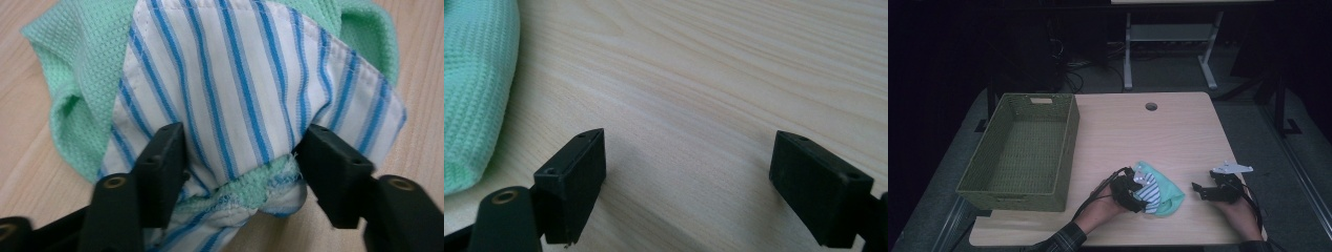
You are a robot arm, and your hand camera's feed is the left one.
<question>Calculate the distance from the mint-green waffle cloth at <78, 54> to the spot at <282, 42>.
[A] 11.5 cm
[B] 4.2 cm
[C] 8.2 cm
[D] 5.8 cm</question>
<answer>C</answer>
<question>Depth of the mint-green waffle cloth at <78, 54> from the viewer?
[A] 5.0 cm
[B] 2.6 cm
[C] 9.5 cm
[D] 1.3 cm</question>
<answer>C</answer>
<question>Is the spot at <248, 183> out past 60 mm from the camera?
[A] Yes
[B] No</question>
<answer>A</answer>
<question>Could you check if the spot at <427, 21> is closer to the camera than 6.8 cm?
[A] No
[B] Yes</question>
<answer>A</answer>
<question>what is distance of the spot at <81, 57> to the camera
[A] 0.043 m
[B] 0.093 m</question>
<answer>B</answer>
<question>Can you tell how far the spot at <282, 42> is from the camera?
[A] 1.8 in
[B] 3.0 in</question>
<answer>B</answer>
